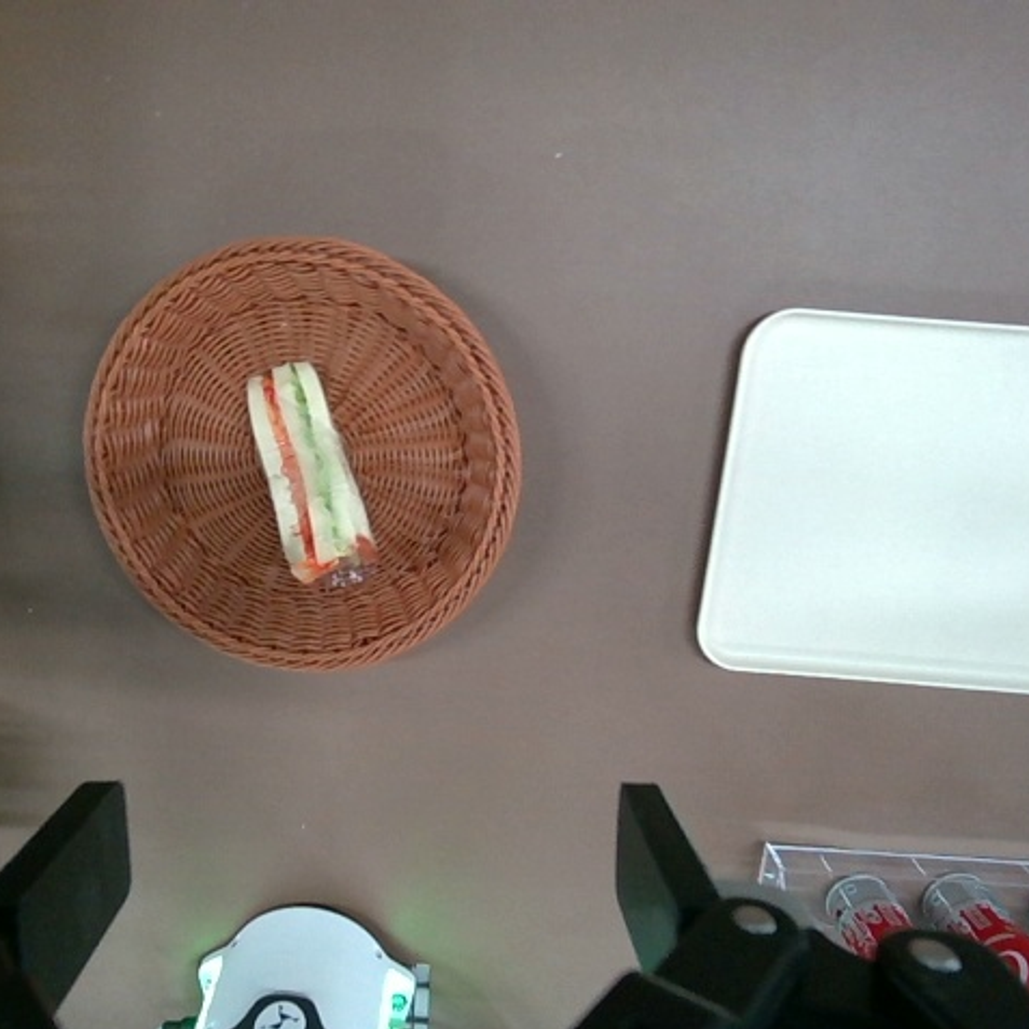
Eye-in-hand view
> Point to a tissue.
not visible
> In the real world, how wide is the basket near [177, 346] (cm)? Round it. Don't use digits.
twenty-nine centimetres
